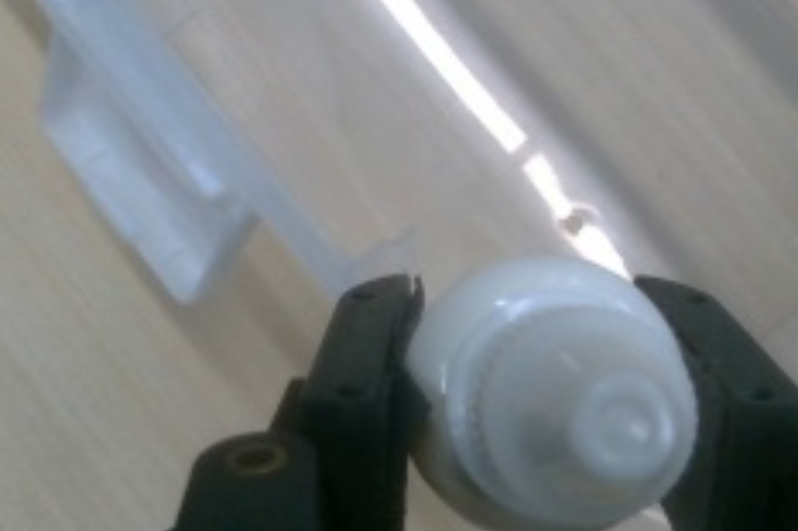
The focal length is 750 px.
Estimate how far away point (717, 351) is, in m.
0.086
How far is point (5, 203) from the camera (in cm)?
25.2
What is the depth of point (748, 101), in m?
0.262
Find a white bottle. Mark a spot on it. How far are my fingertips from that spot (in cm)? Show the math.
Where the fingertips would meet: pixel (509, 327), depth ≈ 11.2 cm
White bottle: pixel (546, 361), depth ≈ 7.4 cm
Forward = object depth − fingertip depth = 7.4 − 11.2 = -3.8 cm
Right of the fingertips ≈ 0.1 cm
Down from the fingertips ≈ 0.1 cm
Straight-line distance = √(forward² + right² + down²) = √((-3.8)² + 0.1² + 0.1²) = 3.8 cm
